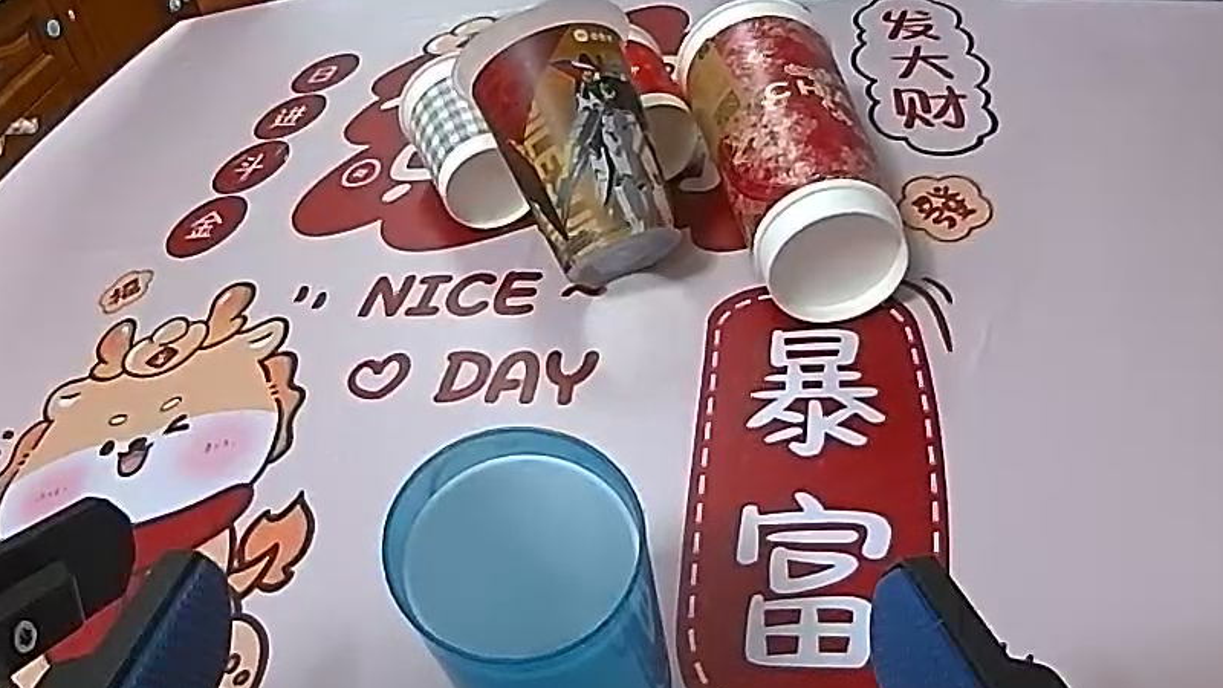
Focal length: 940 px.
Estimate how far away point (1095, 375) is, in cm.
34.4
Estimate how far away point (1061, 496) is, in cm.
30.6
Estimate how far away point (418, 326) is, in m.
0.454
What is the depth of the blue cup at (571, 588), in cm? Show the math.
Actual size ≈ 5.9 cm
Endpoints: (446, 675), (646, 538)
Size in pixels = √((646 - 446)² + (675 - 538)²) = 242 px
Depth = focal length × actual size / size in pixels = 940 × 5.9 / 242 = 22.9 cm
